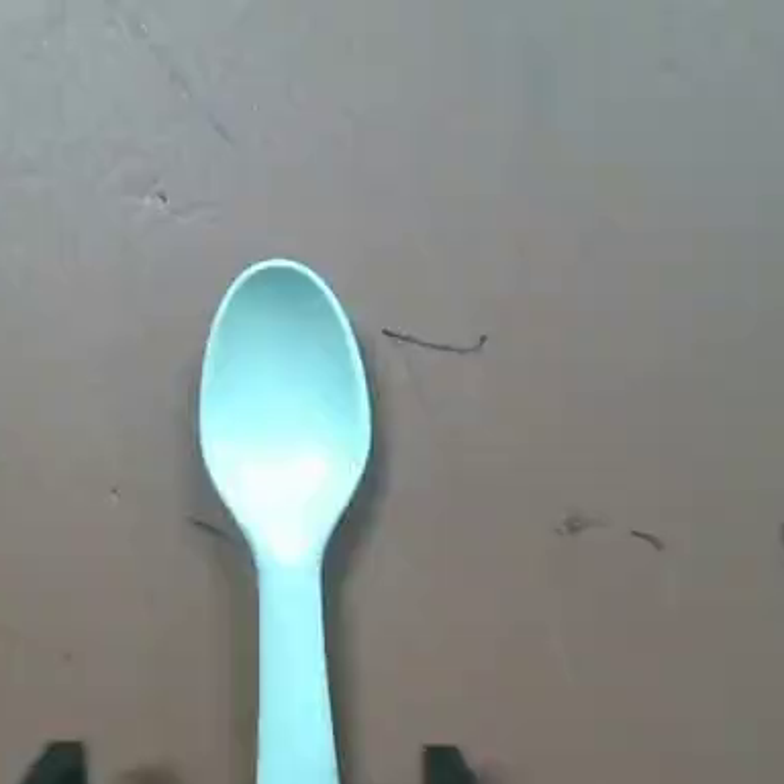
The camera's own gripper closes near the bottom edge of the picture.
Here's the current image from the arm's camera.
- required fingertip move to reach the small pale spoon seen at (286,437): 0.5 cm to the right, then 6.5 cm up, then 0.4 cm forward
